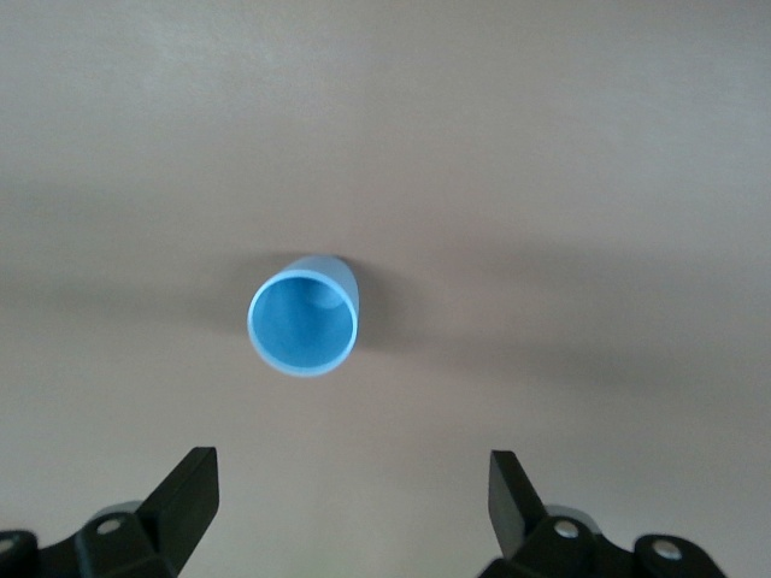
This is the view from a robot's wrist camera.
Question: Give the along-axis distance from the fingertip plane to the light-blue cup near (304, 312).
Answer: 26.0cm

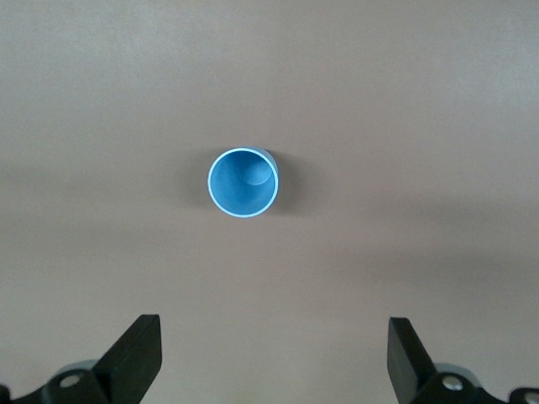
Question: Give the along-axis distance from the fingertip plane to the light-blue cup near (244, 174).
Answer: 37.6cm

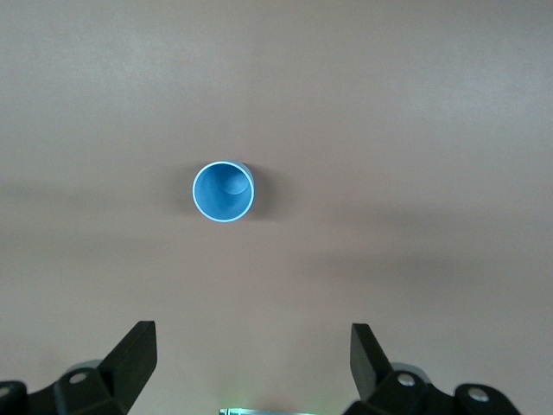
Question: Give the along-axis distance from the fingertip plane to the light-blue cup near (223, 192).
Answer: 36.7cm

